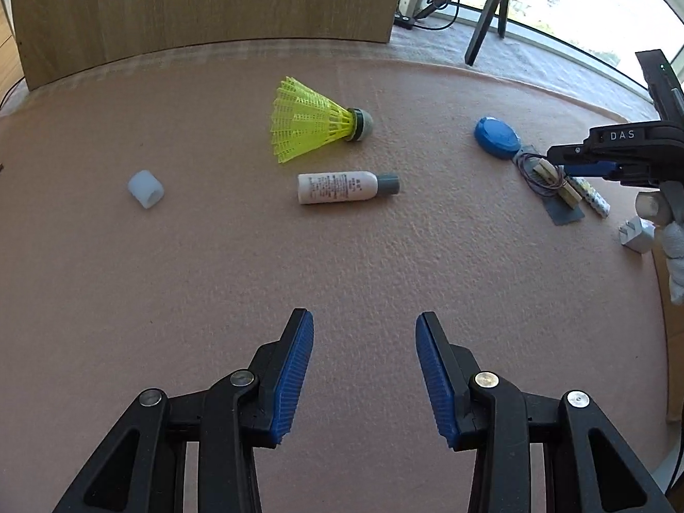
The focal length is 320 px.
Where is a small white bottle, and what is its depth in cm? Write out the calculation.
Location: (344, 186)
Edge pixels: (298, 189), (398, 182)
Size in the image = √((398 - 298)² + (189 - 182)²) = 100 px
Real size ≈ 7.2 cm
Depth = focal length × real size / size in the image = 320 × 7.2 / 100 = 23.0 cm
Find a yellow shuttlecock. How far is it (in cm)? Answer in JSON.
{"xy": [306, 120], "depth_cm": 20.3}
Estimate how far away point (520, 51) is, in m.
0.454
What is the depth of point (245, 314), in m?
0.178
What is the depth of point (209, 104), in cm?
25.4
